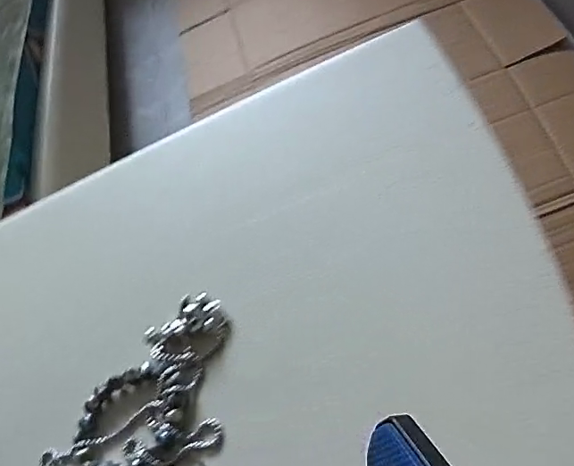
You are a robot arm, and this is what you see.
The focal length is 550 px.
Give me the range from the camera to pixel (478, 448).
Options: 0.898 meters | 0.193 meters | 0.417 meters
0.193 meters
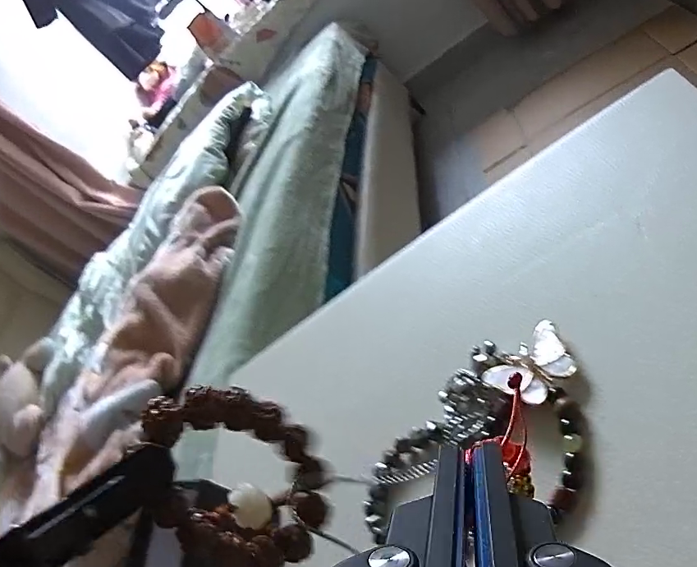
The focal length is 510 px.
Give me the range from the camera to pixel (230, 483).
Options: 0.364 meters | 0.793 meters | 0.167 meters | 1.727 meters
0.364 meters
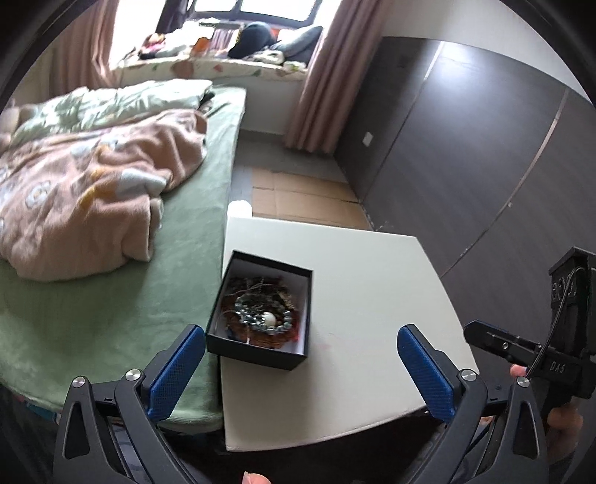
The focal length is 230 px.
Give me the range from the camera to pixel (156, 391).
Options: 0.060 meters | 0.038 meters | 0.024 meters | 0.015 meters
0.060 meters
